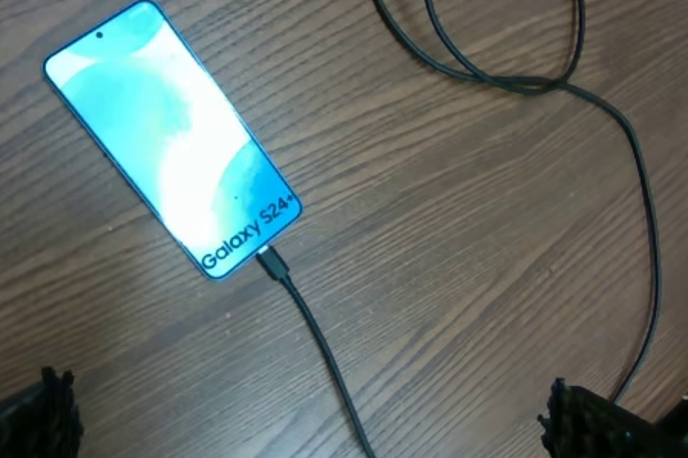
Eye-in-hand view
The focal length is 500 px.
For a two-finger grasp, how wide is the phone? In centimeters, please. 7.5 centimeters.
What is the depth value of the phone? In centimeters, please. 29.0 centimeters.
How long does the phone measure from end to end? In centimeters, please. 15.6 centimeters.
